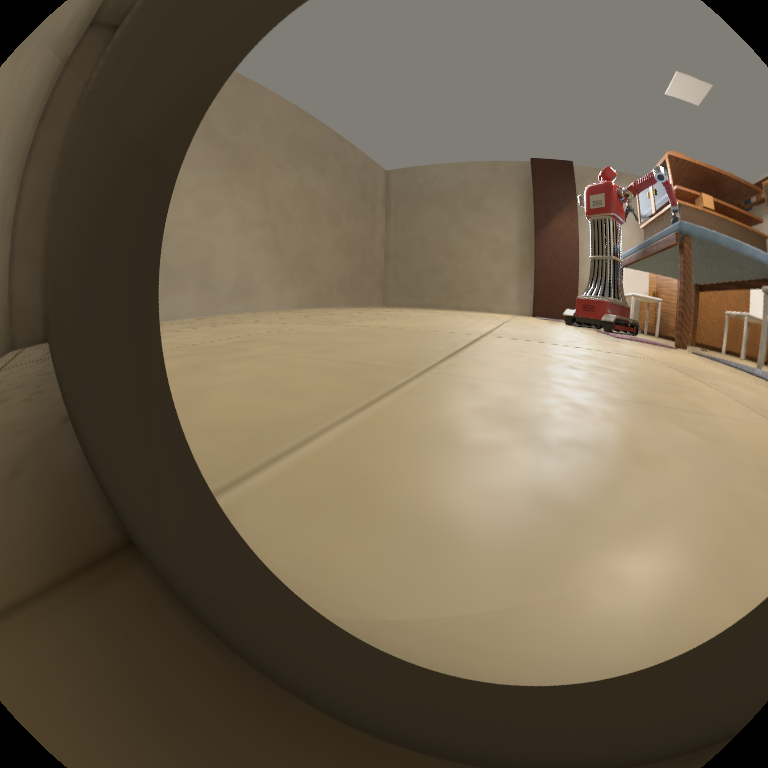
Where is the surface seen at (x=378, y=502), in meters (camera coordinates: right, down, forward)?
(-0.002, 0.041, 0.099)

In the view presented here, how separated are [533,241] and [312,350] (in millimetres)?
4903

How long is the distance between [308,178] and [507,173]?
3235 millimetres

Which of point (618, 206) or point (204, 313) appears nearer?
point (618, 206)

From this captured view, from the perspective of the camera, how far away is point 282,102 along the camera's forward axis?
2287 millimetres

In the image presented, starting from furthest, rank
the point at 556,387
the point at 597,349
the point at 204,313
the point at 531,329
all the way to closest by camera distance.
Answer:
1. the point at 204,313
2. the point at 531,329
3. the point at 597,349
4. the point at 556,387

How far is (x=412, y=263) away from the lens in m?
4.995

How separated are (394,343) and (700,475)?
444 mm

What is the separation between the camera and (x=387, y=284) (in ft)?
17.383

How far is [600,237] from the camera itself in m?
1.721

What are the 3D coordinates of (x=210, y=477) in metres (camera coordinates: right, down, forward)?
(-0.071, 0.038, 0.105)

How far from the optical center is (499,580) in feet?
0.209

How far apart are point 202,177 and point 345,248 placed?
8.021ft

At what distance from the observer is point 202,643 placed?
40mm

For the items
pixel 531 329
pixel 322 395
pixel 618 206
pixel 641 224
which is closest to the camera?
pixel 322 395

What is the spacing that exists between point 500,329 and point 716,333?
139.64 inches

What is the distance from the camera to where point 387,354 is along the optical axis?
387mm

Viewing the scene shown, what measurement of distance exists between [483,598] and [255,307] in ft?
10.520

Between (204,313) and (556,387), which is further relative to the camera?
(204,313)

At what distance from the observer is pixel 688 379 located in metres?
0.319

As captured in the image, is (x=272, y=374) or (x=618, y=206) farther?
(x=618, y=206)

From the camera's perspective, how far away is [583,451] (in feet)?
0.427

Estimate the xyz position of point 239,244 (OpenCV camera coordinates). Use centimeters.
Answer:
(-141.0, -136.1, 247.8)
